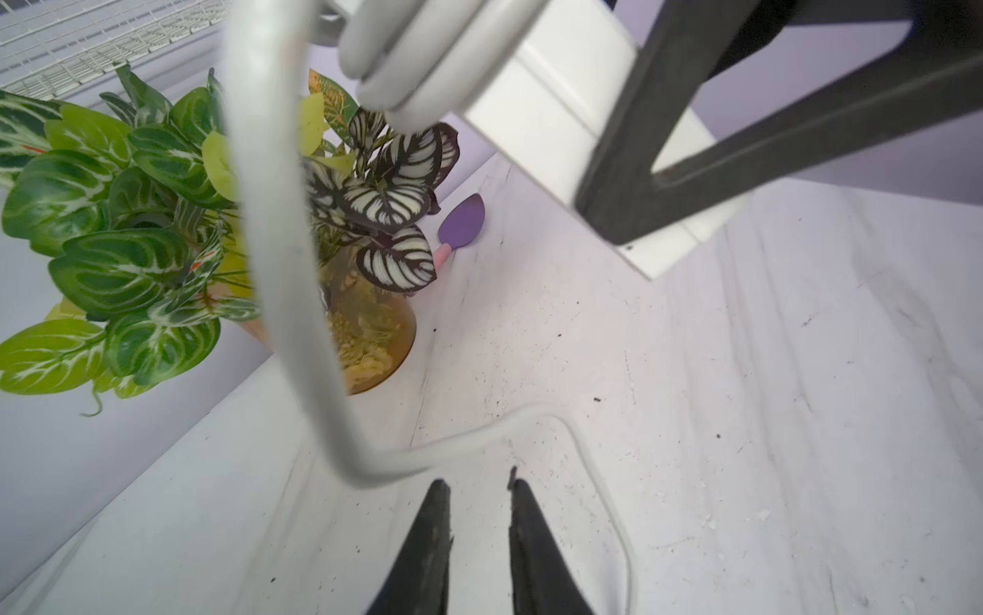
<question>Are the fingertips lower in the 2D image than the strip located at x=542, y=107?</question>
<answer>Yes.</answer>
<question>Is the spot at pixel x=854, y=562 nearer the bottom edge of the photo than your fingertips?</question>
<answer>Yes.</answer>
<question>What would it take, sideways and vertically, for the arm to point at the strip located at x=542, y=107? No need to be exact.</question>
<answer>The planar move that aligns the end effector with the strip located at x=542, y=107 is 1 centimeter to the right and 9 centimeters up.</answer>
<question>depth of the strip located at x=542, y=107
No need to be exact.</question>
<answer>The strip located at x=542, y=107 lies at roughly 7 centimeters from the camera.</answer>
